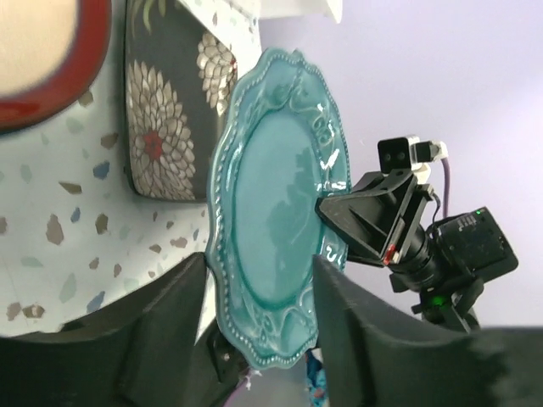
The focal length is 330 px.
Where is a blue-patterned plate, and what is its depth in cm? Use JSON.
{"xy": [280, 157], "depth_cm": 23.4}
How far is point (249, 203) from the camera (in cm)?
20.0
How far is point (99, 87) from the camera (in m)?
0.26
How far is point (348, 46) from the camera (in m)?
0.61
